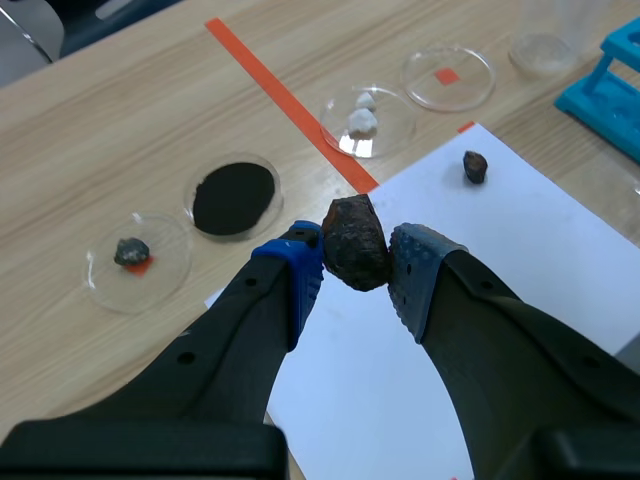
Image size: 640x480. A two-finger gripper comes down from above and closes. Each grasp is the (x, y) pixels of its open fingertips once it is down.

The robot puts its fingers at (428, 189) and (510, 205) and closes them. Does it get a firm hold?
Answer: No

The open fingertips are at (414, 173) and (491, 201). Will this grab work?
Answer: No

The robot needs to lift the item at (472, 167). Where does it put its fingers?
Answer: [[447, 164], [496, 179]]

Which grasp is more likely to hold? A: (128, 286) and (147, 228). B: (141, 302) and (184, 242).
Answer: A

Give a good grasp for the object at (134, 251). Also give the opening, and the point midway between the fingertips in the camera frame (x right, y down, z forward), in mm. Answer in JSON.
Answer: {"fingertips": [[113, 278], [156, 237]], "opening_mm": 49, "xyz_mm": [-161, 9, 335]}

